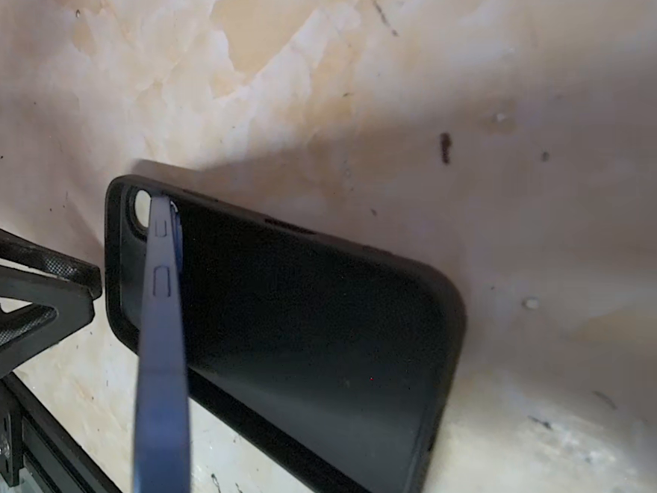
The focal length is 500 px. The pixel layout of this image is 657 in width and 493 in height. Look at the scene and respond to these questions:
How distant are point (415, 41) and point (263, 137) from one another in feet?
0.171

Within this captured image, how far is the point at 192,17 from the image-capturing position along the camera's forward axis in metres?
0.181

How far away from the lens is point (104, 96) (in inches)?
8.64

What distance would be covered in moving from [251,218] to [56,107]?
0.155 m

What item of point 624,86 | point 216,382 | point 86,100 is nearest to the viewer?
point 624,86

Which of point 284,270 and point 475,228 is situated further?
point 284,270

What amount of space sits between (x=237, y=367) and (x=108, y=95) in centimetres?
13.1

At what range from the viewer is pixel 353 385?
15.6 centimetres

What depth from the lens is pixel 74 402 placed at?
273mm

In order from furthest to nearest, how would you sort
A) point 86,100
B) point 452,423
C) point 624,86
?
point 86,100 > point 452,423 > point 624,86

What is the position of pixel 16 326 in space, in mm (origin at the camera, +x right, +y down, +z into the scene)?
(-138, 34, 197)

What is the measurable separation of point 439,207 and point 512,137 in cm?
2.1

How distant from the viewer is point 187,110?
18.8 cm

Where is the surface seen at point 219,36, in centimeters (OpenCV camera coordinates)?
(-3.8, -6.9, 17.5)

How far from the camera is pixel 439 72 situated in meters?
0.137

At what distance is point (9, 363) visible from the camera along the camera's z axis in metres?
0.188

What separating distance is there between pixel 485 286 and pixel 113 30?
0.581 ft

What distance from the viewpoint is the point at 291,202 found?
0.543 feet

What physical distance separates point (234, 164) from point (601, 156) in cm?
10.0

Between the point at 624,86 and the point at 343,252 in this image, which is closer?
the point at 624,86

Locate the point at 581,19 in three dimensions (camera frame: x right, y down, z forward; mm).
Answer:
(46, -42, 122)

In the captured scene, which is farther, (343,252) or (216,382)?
(216,382)

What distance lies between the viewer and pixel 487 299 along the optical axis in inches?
5.40
